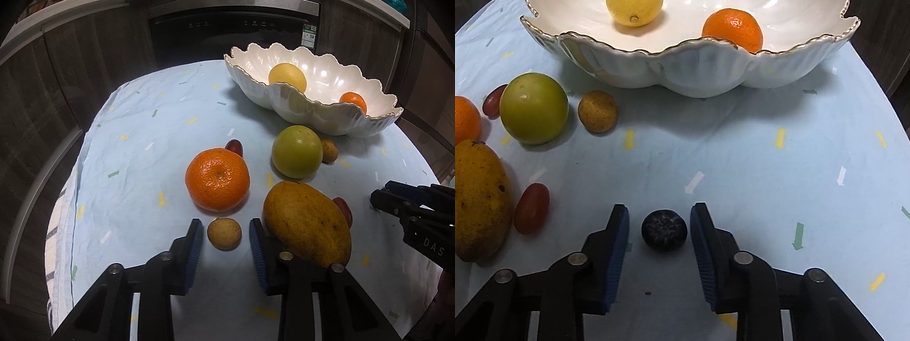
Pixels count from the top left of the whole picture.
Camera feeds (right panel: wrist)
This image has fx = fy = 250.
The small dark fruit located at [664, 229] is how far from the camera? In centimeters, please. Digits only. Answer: 11.1
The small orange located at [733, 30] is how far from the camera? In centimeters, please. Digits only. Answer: 14.9
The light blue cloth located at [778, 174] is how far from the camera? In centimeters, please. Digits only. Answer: 13.3
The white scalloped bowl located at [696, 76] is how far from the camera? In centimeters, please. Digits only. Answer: 11.4
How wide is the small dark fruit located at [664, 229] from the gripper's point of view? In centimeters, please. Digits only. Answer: 2.2
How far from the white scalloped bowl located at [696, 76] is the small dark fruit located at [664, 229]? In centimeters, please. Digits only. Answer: 7.3
